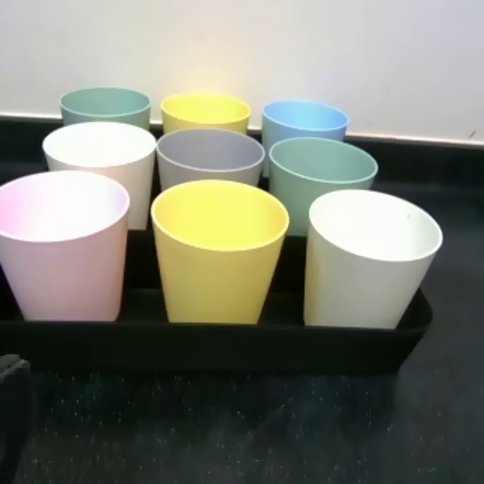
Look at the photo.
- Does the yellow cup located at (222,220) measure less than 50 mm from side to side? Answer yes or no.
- No
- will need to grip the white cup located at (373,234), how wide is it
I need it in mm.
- About 64 mm
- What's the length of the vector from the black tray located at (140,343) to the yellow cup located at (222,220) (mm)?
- About 88 mm
